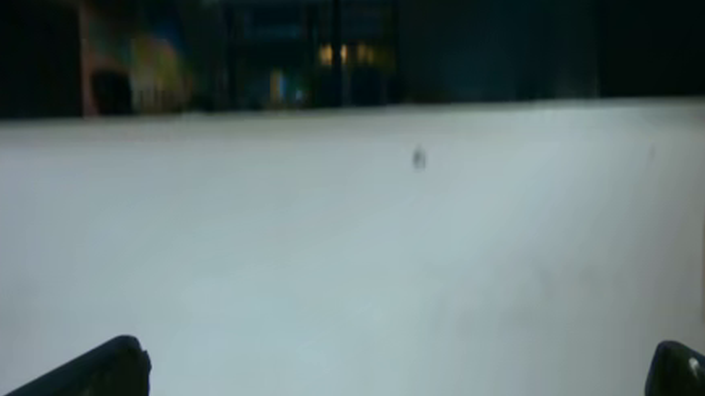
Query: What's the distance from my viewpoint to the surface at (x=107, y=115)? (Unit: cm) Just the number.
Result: 68.5
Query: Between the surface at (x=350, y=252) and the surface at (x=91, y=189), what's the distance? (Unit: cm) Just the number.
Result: 34.5
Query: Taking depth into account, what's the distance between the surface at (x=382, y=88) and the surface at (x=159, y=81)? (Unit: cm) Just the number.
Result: 28.0
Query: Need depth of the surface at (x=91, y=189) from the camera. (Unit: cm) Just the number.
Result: 70.3
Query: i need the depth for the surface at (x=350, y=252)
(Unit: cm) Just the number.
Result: 66.4
